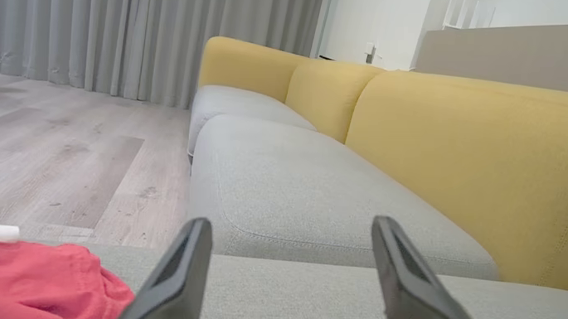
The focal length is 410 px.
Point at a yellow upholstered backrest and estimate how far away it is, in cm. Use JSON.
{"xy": [563, 172], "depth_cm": 73.6}
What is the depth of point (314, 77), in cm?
223.5
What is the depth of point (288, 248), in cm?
65.0
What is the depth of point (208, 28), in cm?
336.4
